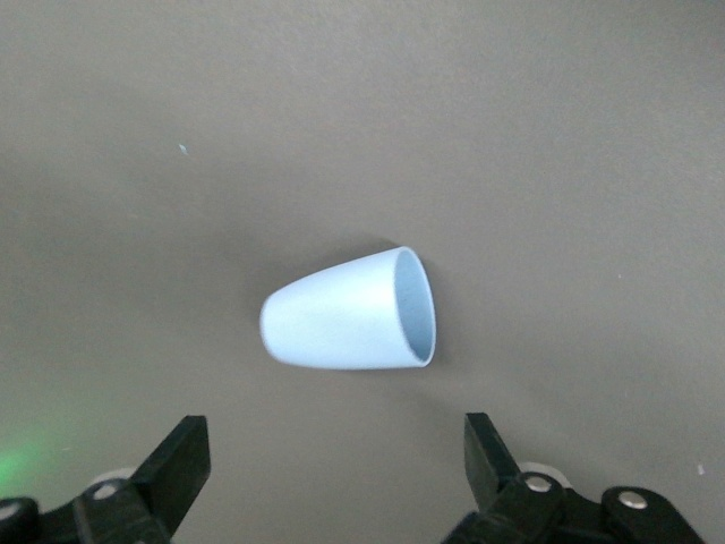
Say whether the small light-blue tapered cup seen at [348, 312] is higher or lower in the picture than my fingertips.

higher

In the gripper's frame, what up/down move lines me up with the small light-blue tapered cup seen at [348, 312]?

33 mm up

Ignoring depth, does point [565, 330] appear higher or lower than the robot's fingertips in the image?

higher

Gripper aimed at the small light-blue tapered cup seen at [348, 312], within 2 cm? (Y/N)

N

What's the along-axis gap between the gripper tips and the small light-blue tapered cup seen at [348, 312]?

101 mm

